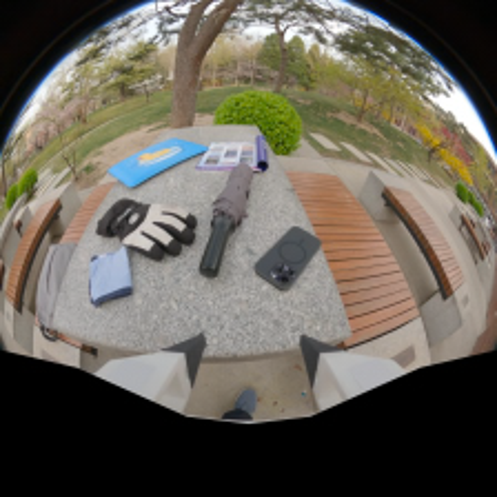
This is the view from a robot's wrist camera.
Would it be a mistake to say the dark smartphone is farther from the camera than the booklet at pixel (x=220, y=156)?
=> yes
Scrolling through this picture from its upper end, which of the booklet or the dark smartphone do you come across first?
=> the booklet
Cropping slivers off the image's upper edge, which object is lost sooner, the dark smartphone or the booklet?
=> the booklet
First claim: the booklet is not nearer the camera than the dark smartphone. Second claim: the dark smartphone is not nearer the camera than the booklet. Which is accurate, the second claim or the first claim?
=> the first claim
